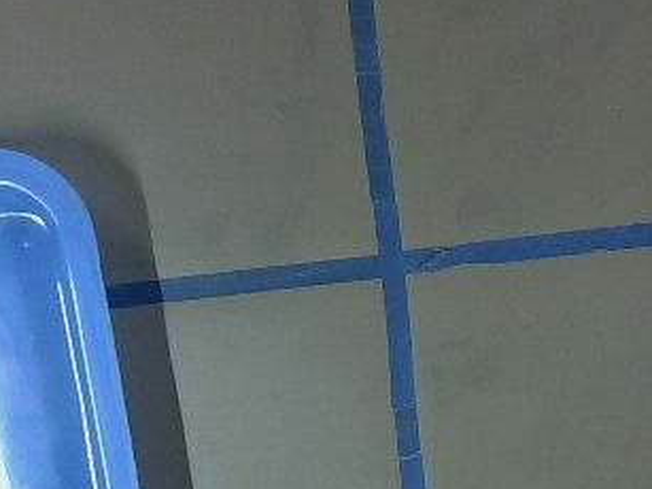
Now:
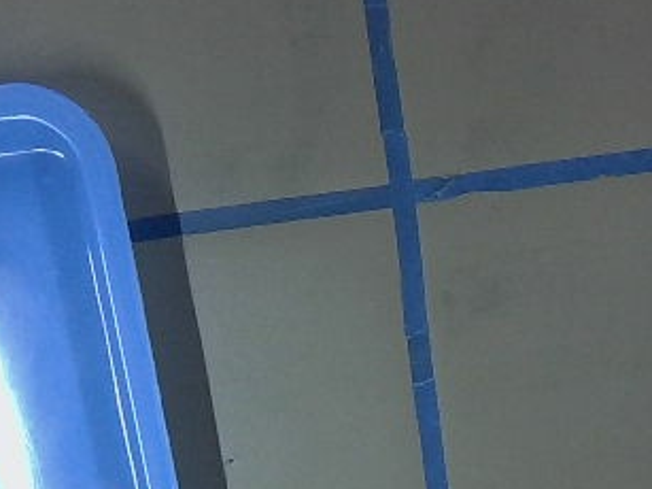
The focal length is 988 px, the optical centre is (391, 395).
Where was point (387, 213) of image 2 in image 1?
[376, 284]
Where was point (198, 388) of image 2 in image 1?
[176, 459]
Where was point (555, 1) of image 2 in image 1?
[552, 72]
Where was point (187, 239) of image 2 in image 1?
[169, 306]
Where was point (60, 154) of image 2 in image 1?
[38, 218]
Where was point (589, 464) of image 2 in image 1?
out of view
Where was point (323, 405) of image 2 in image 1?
[306, 478]
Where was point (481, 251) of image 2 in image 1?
[471, 325]
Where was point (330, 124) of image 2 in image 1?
[318, 192]
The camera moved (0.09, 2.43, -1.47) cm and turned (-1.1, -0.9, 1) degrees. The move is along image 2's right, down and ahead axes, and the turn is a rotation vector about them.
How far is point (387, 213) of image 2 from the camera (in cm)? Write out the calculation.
Same point in image 1: (376, 284)
Lens distortion: small
Without the rotation = (376, 284) rotated by (1.1, 0.9, -1) degrees = (389, 265)
Shift in y = 265 - 213 = 52 px
Pixels from centre = 265 - 395 = -130 px
Depth = (focal length · move down - pixels from centre · move ahead) / shift = (988 · 2.43 - (-130) · (-1.47)) / 52 = (2400.84 - 191.1) / 52 = 2209.74 / 52 = 42.5 cm
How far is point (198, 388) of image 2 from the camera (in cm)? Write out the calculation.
Same point in image 1: (176, 459)
Lens distortion: small
Without the rotation = (176, 459) rotated by (1.1, 0.9, -1) degrees = (193, 443)
Shift in y = 443 - 388 = 55 px
Pixels from centre = 443 - 395 = 48 px
Depth = (focal length · move down - pixels from centre · move ahead) / shift = (988 · 2.43 - 48 · (-1.47)) / 55 = (2400.84 - (-70.56)) / 55 = 2471.4 / 55 = 44.9 cm
